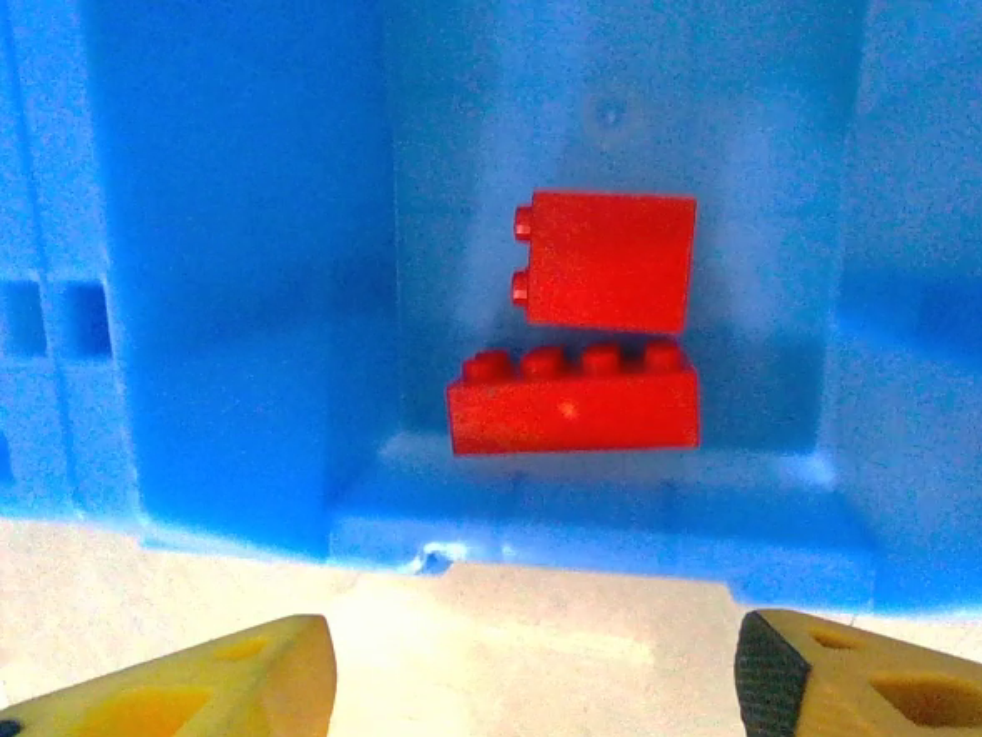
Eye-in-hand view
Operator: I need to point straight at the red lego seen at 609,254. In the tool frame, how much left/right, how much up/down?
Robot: Right 0.018 m, up 0.035 m
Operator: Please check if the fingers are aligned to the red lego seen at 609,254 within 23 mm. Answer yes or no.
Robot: No
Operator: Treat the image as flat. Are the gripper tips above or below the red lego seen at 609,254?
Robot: Below
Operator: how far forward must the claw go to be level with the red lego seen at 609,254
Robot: ~0.088 m
